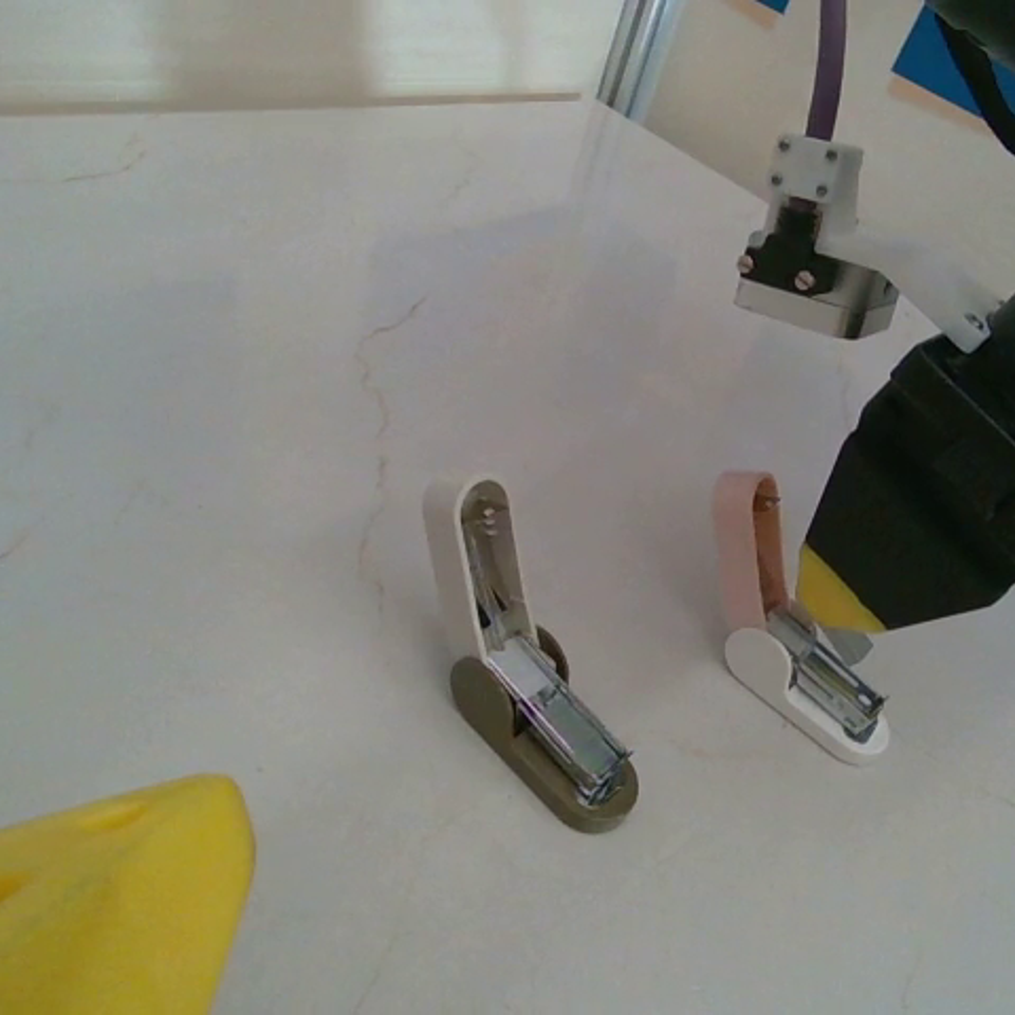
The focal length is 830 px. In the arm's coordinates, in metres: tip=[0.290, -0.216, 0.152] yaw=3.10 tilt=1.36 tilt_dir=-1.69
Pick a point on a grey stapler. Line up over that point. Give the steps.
Grey stapler: at (527, 709)
Where the gripper would land: below the picture
Gap right in the picture ≈ 0.006 m
Gap up in the picture ≈ 0.102 m
Picture right, in the arm's axes = (cos(yaw), sin(yaw)) = (cos(3.10), sin(3.10)) = (-0.999, 0.042)
Picture up, in the arm's axes = (-sin(yaw), cos(yaw)) = (-0.042, -0.999)
Move = gap right · picture right + gap up · picture up = 0.006 · (-0.999, 0.042) + 0.102 · (-0.042, -0.999) = (-0.010, -0.102) m
Goal = tip + move = (0.290, -0.216) + (-0.010, -0.102) = (0.280, -0.318) m
Length of the move = √((-0.010)² + (-0.102)²) = 0.102 m
Lined up to begin with (within 0.02 m)? 0.102 ≥ 0.02, so no
